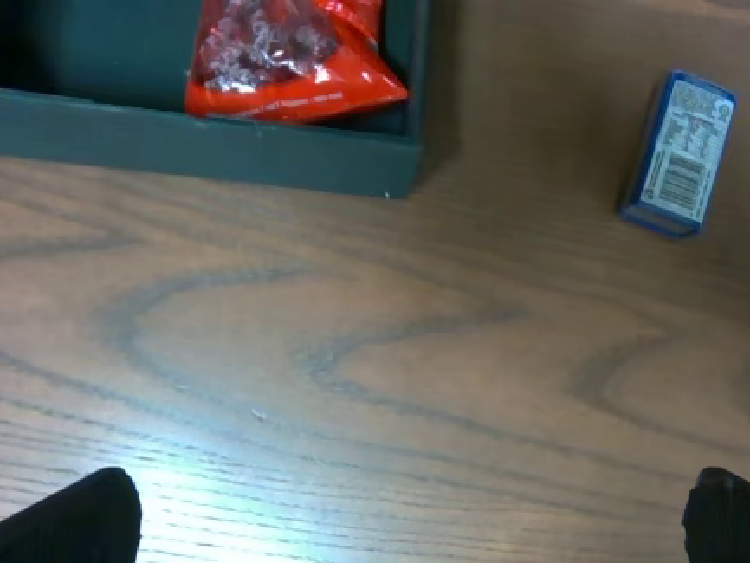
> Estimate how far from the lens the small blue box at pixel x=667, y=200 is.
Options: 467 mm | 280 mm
280 mm
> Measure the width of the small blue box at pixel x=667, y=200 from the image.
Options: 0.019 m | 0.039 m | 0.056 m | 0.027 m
0.039 m
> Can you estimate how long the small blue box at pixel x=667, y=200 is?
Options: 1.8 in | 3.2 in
3.2 in
